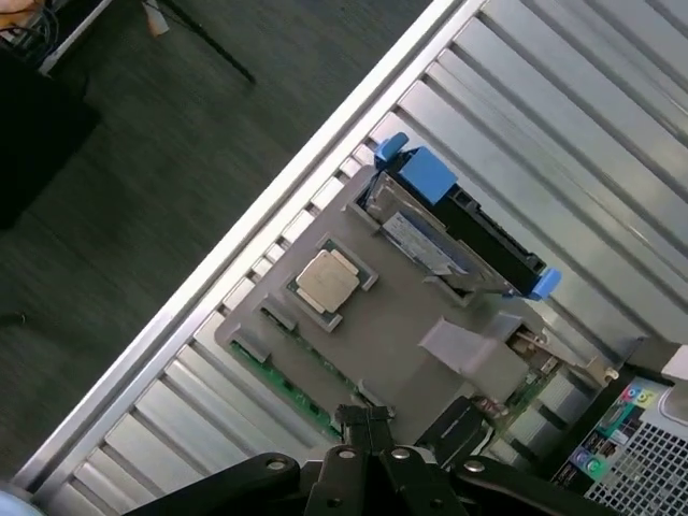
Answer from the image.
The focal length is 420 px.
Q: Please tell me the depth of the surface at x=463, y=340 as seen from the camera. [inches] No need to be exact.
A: Approx. 11 inches
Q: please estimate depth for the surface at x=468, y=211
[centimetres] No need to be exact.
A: Approx. 23 centimetres
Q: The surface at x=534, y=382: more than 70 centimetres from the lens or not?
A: No
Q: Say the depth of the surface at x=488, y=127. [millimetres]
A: Approx. 390 millimetres
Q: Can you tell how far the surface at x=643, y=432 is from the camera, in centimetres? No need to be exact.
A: Approx. 32 centimetres
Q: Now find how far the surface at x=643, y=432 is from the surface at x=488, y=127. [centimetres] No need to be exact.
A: Approx. 28 centimetres
